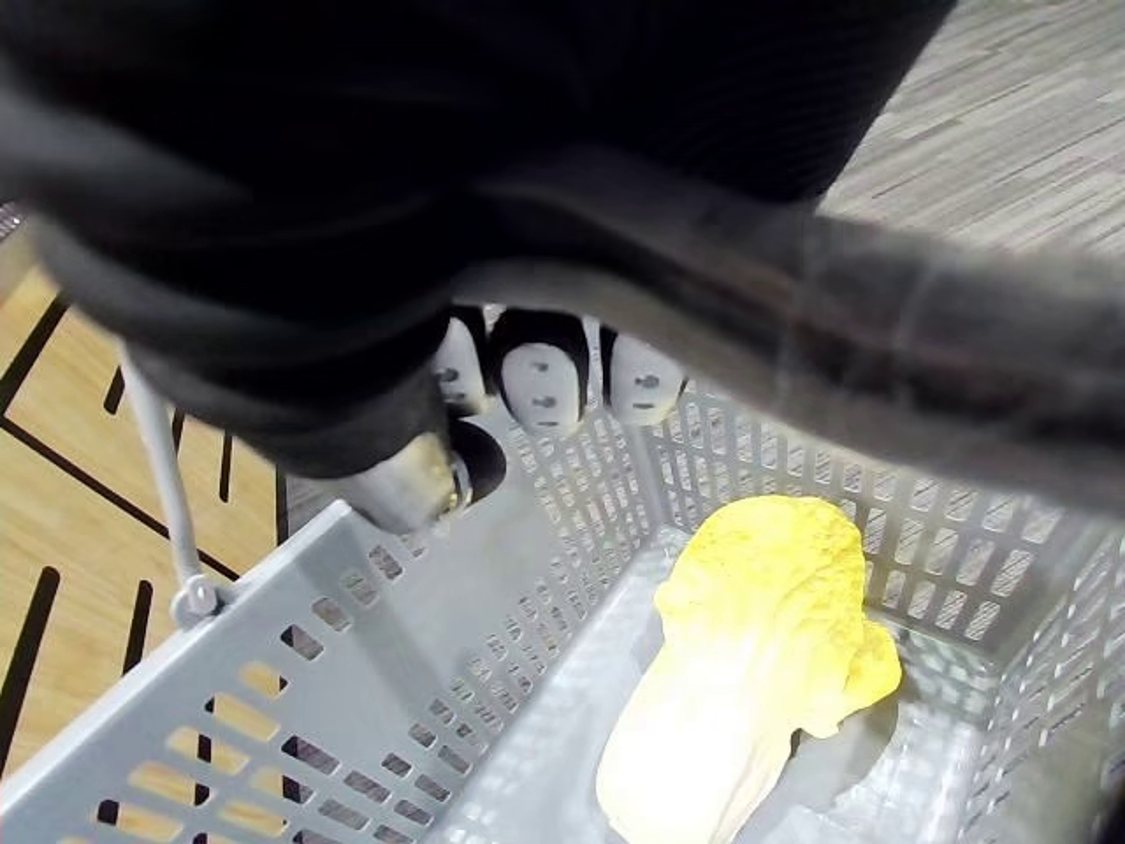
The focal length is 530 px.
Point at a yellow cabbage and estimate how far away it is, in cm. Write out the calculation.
Pixel: (754, 667)
Edge pixels: (597, 791), (863, 548)
Apparent span = √((863 - 597)² + (791 - 548)²) = 360 px
Actual span ≈ 16.9 cm
Depth = focal length × actual span / apparent span = 530 × 16.9 / 360 = 24.9 cm
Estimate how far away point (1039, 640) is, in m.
0.231
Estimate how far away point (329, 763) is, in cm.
21.7
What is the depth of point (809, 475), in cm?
27.1
